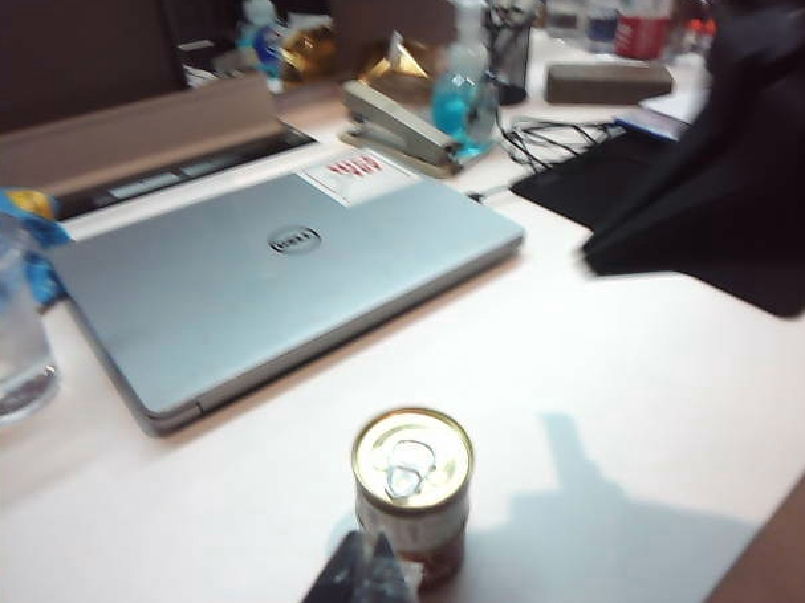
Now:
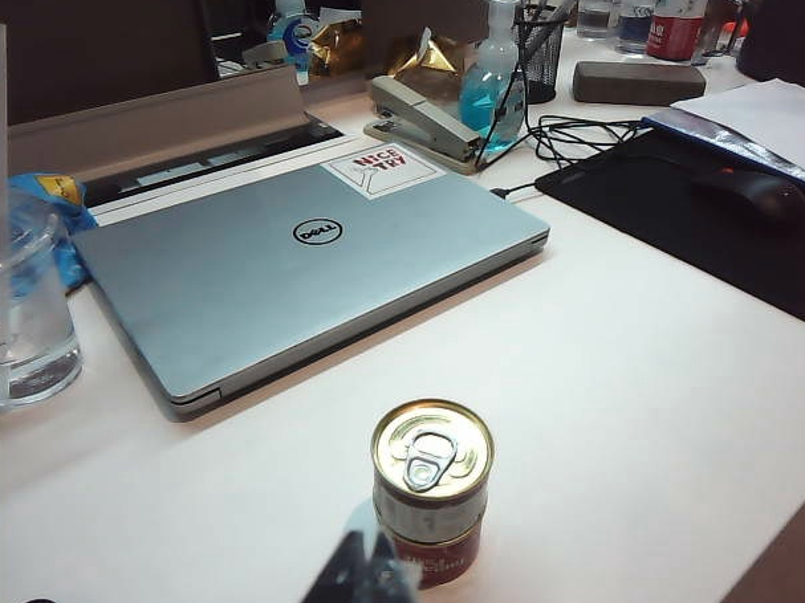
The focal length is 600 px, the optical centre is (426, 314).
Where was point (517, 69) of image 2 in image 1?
[488, 72]
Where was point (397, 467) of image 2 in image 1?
[378, 477]
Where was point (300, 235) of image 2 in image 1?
[277, 244]
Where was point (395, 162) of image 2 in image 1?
[371, 168]
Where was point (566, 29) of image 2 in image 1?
[535, 31]
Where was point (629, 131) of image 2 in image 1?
[602, 133]
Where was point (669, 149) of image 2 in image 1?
[641, 149]
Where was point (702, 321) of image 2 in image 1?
[676, 319]
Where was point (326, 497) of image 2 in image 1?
[311, 508]
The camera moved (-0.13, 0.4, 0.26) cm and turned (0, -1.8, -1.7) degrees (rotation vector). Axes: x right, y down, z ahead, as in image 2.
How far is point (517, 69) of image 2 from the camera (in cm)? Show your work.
Match in image 1: (488, 72)
Lens distortion: small
Corrected for the turn = (488, 72) rotated by (0, 1.8, 1.7) degrees = (514, 73)
Disparity in y = 73 - 69 = 4 px, too small to triangulate
Estimated depth ≈ 62.8 cm
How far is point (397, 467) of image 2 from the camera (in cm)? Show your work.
Match in image 1: (378, 477)
Lens distortion: small
Corrected for the turn = (378, 477) rotated by (0, 1.8, 1.7) degrees = (392, 475)
Disparity in y = 475 - 467 = 8 px, too small to triangulate
Estimated depth ≈ 25.4 cm
